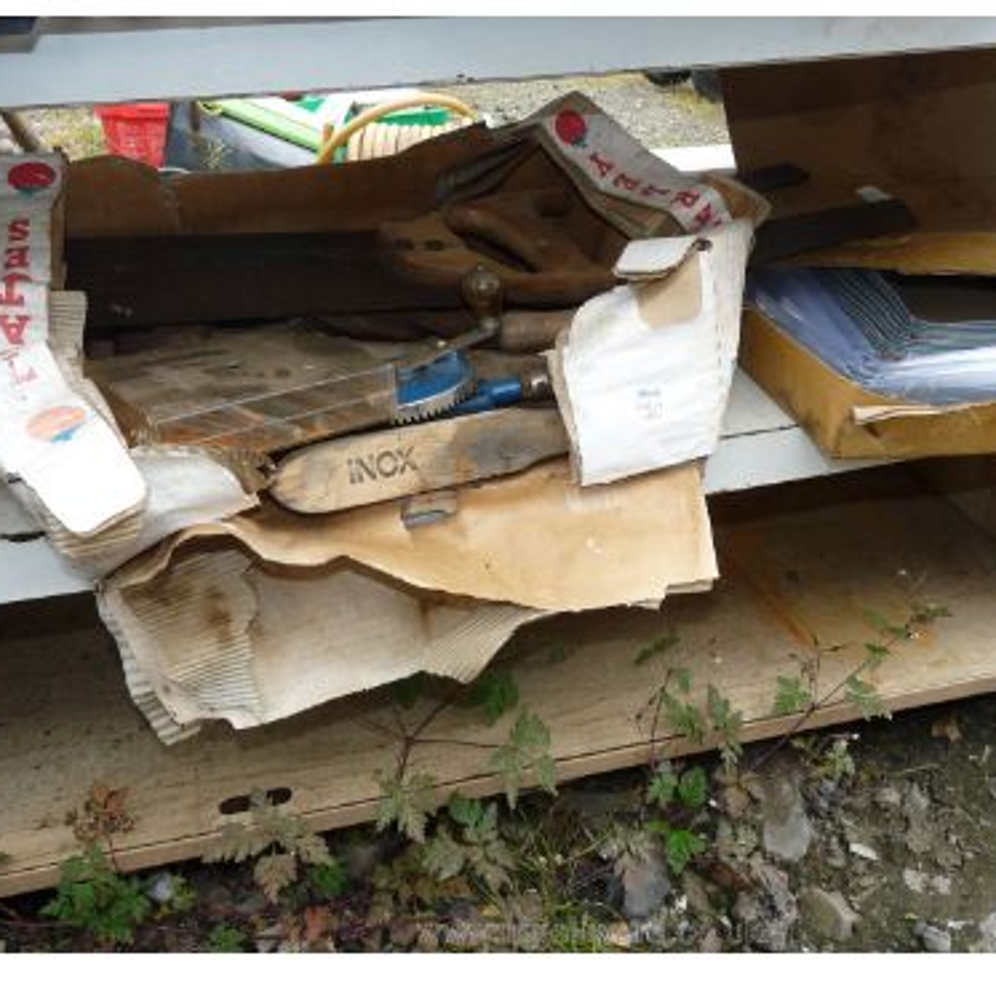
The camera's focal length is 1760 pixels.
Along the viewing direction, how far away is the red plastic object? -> 2.28m, roughly.
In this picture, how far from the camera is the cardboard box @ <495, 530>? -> Its depth is about 1.14m.
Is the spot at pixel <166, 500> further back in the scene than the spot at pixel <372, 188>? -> no
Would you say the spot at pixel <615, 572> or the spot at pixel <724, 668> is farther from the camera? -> the spot at pixel <724, 668>
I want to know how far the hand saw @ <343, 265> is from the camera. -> It's roughly 1.27m from the lens.
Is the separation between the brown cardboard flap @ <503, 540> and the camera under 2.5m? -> yes
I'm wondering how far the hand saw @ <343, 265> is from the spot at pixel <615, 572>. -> They're about 0.32m apart.
